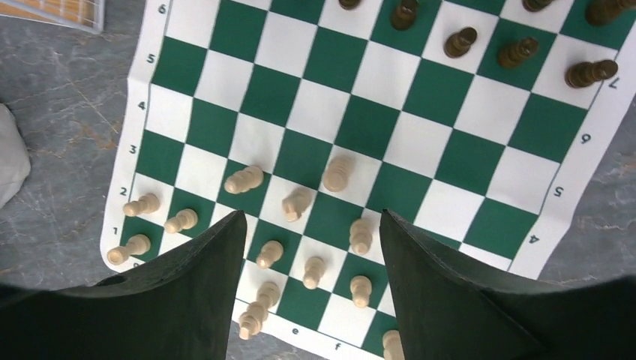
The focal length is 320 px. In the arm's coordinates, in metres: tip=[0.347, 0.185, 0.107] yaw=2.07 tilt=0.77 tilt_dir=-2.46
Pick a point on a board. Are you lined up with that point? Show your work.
Board: at (469, 161)
Going straight down, the gripper lands at: (335, 188)
Gap right in the picture ≈ 0.093 m
Gap up in the picture ≈ 0.020 m
Picture right, in the arm's axes = (cos(yaw), sin(yaw)) = (cos(2.07), sin(2.07)) = (-0.479, 0.878)
Picture up, in the arm's axes = (-sin(yaw), cos(yaw)) = (-0.878, -0.479)
Move = gap right * picture right + gap up * picture up = 0.093 * (-0.479, 0.878) + 0.020 * (-0.878, -0.479) = (-0.062, 0.072) m
New position = tip + move = (0.347, 0.185) + (-0.062, 0.072) = (0.285, 0.257) m
Length of the move = sqrt((-0.062)^2 + 0.072^2) = 0.095 m
Lined up (within 0.02 m)? 0.095 >= 0.02, so no
